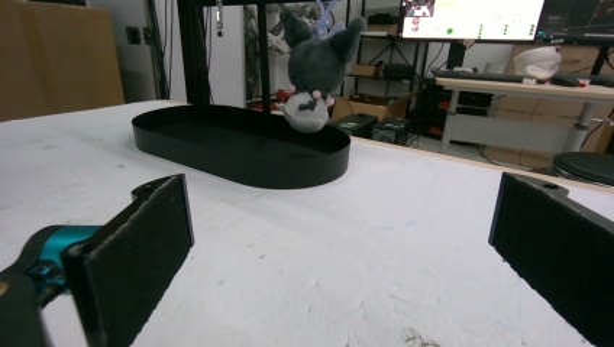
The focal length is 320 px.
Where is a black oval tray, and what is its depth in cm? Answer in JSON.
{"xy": [235, 142], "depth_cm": 42.0}
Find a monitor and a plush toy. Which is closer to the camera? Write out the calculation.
Monitor: pixel (438, 19), depth ≈ 150.1 cm
Plush toy: pixel (323, 46), depth ≈ 32.4 cm
Depths: 32.4 < 150.1
Closer to the camera: plush toy
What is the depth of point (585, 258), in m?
0.06
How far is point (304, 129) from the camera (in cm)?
36.4
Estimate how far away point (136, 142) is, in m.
0.39
